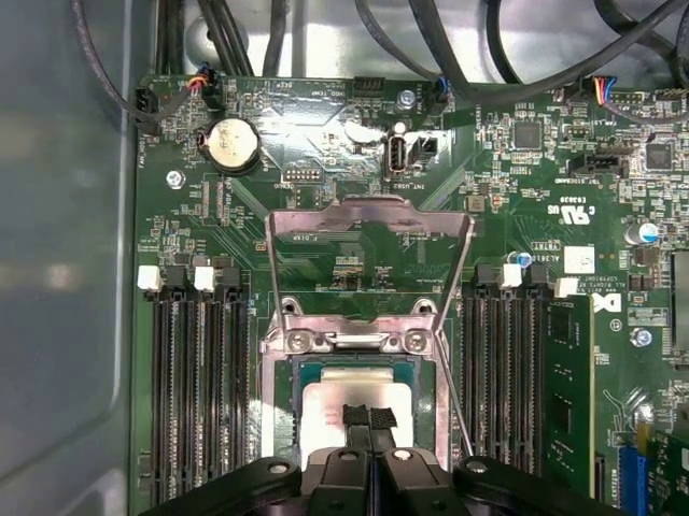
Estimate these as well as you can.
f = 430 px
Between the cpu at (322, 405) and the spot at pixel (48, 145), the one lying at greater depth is the cpu at (322, 405).
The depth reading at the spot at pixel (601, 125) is one hundred eighty-two millimetres.
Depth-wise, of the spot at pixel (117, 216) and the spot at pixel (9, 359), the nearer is the spot at pixel (9, 359).
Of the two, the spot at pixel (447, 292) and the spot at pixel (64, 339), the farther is the spot at pixel (447, 292).
